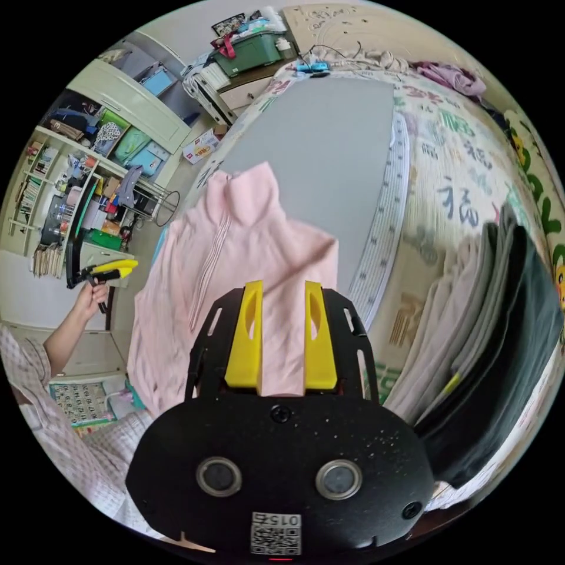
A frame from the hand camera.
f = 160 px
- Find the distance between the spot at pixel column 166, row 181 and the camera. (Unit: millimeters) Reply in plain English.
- From the lens, the spot at pixel column 166, row 181 is about 1243 millimeters away.
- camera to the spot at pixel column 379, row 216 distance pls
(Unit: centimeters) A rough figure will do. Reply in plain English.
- From the lens, the spot at pixel column 379, row 216 is about 22 centimeters away.
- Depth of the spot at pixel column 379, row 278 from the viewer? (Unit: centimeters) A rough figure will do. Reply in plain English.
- From the lens, the spot at pixel column 379, row 278 is about 22 centimeters away.
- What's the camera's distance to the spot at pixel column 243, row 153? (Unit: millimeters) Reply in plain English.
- From the lens, the spot at pixel column 243, row 153 is about 360 millimeters away.
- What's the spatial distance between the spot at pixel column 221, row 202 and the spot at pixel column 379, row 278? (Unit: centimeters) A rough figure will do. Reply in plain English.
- Measured point to point, the spot at pixel column 221, row 202 and the spot at pixel column 379, row 278 are 34 centimeters apart.
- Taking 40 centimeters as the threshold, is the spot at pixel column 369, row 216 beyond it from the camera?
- Nope
